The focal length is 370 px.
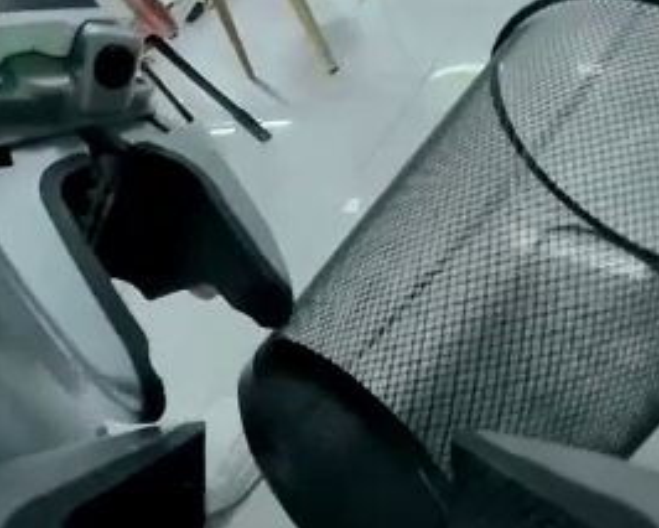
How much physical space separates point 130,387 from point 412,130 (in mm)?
531

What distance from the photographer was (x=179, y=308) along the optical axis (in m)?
0.631

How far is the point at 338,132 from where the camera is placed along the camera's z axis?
0.638 metres

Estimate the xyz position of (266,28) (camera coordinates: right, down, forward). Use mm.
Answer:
(-283, -1041, 1474)

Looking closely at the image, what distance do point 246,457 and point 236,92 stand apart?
110.5 cm

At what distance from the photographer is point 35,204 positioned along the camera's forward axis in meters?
0.093

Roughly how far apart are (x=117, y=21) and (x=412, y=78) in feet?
1.924

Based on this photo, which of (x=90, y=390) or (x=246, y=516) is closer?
(x=90, y=390)

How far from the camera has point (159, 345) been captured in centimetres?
60.6

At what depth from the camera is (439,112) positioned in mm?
517

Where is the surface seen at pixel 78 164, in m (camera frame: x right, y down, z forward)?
(-0.089, -0.035, 0.115)

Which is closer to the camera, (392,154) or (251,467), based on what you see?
(251,467)

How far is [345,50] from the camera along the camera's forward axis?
837 mm

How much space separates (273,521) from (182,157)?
1.097ft

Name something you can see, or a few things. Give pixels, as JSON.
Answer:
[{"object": "basket", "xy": [600, 241]}]

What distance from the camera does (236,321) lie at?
53.0 centimetres

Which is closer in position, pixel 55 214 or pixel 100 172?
pixel 55 214

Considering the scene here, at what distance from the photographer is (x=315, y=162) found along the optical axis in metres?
0.627
